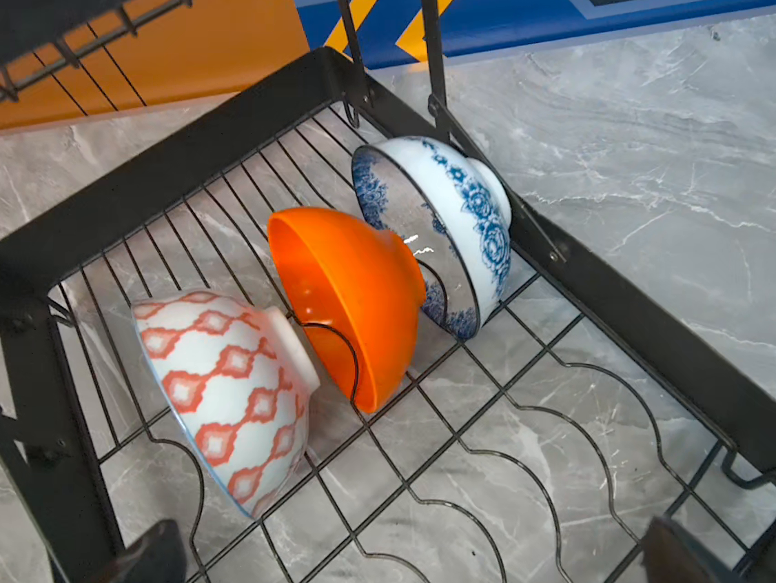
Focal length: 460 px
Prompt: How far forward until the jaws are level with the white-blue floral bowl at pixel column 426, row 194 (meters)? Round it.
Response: 0.15m.

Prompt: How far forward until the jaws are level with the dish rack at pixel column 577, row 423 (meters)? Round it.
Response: 0.14m.

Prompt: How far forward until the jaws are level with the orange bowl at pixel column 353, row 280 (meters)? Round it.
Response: 0.13m.

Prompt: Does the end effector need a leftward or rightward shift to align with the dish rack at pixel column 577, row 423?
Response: My answer: right.

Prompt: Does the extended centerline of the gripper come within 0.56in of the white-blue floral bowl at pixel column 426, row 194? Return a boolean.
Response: False

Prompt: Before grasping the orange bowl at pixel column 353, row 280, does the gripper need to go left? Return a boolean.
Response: True

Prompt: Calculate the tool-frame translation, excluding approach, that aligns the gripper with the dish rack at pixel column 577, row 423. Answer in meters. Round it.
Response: Go 0.10m right and 0.10m down.

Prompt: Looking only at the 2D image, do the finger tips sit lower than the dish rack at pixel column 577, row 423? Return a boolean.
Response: True.

